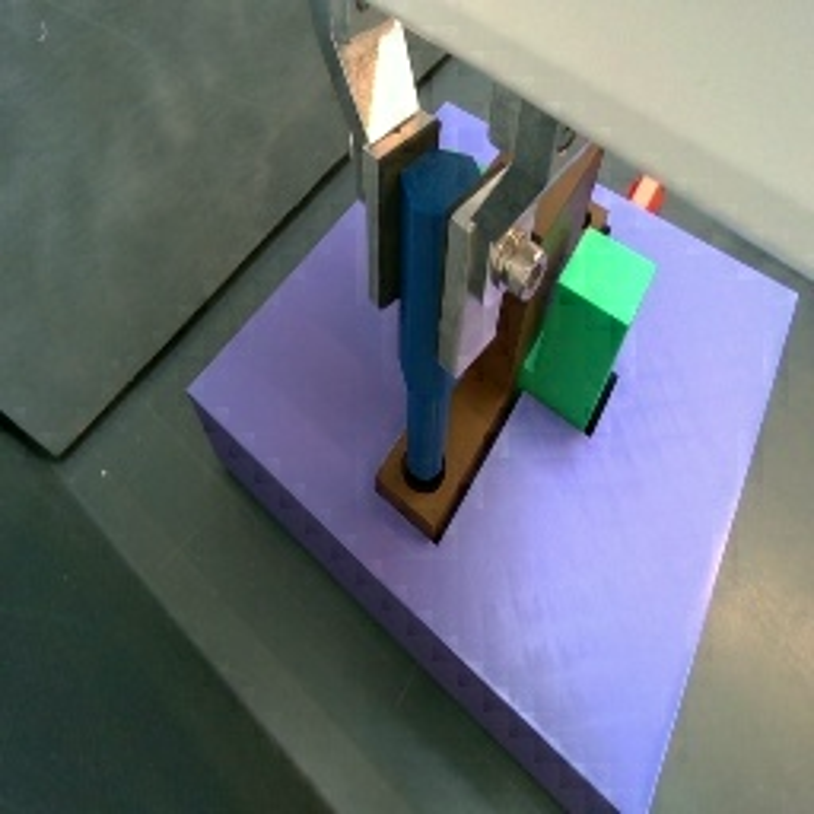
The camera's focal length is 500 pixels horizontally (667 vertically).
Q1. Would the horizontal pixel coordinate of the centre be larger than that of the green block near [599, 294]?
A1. no

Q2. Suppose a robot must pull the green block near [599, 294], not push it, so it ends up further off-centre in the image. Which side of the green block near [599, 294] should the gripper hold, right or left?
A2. right

